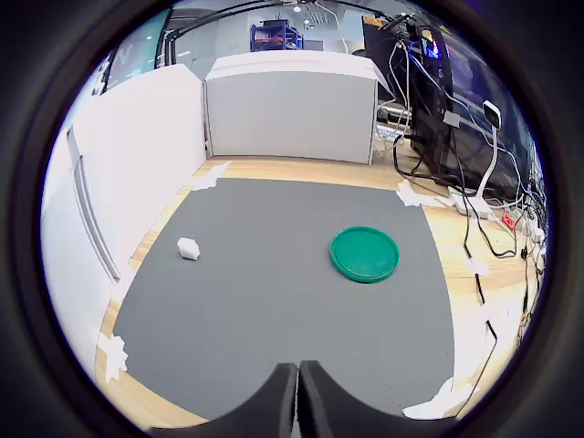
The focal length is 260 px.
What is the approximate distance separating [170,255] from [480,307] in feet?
1.371

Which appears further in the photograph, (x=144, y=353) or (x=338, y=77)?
(x=338, y=77)

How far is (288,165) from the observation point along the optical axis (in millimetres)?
478

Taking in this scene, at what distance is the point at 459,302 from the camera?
0.743 feet

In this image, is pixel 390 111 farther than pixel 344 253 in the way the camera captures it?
Yes

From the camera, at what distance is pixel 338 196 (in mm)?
396

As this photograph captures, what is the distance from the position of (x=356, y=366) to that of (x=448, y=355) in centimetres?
10.9

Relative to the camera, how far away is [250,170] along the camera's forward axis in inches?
18.49

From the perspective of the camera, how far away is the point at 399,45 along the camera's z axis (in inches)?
14.24

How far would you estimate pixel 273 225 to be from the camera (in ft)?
1.125

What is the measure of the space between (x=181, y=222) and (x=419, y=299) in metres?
0.338

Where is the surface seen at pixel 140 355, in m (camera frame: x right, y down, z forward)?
(-0.166, 0.140, 0.179)

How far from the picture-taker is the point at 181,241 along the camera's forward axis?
11.38 inches

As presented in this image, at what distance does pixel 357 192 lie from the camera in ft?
1.330

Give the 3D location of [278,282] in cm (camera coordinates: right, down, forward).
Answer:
(-1.7, 5.9, 27.1)

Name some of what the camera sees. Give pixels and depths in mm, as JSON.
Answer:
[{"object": "green lid", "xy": [365, 254], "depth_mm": 296}, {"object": "gray mat", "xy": [274, 301], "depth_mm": 251}, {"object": "white terminal", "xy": [188, 249], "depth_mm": 286}]

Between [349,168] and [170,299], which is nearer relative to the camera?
[170,299]

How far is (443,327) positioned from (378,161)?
38.5cm
